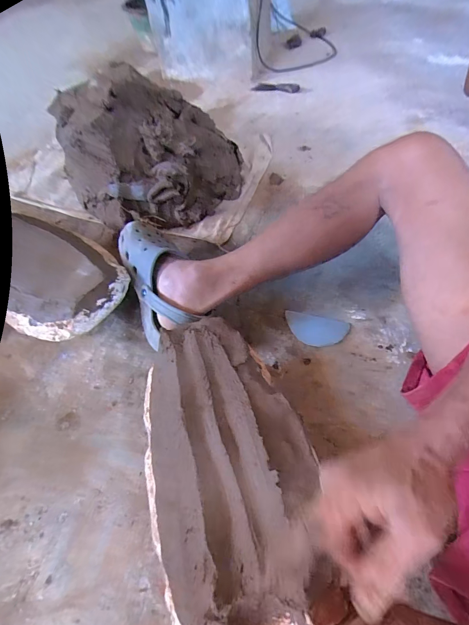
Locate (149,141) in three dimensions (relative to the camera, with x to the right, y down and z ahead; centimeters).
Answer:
(-18.4, -37.3, 70.2)

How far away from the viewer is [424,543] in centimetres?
21.5

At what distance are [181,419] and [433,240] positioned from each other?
0.42 metres

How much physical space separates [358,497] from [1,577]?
0.46 meters

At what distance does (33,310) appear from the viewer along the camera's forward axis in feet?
1.76

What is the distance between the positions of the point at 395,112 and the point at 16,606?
1.36 metres

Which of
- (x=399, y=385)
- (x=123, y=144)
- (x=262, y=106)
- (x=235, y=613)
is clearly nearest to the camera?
(x=235, y=613)

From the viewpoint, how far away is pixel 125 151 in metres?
0.69

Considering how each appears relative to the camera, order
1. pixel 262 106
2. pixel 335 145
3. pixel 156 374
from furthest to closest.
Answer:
pixel 262 106, pixel 335 145, pixel 156 374

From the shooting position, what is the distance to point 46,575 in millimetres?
397

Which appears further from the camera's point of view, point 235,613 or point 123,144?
point 123,144

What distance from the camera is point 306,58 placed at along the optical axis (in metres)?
1.27

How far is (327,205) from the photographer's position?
1.650ft

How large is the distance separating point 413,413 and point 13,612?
0.56 m

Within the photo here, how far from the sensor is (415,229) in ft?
1.54

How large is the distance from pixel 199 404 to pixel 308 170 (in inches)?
27.75

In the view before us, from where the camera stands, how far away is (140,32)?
1483 mm

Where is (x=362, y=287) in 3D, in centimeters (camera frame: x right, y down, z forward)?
(24.1, -4.7, 60.7)

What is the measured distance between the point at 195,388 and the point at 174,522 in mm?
150

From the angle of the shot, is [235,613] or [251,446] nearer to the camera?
[235,613]

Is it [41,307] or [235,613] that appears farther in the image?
[41,307]

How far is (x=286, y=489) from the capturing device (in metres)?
0.35

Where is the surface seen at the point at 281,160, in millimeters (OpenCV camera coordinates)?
(128, -413, 873)
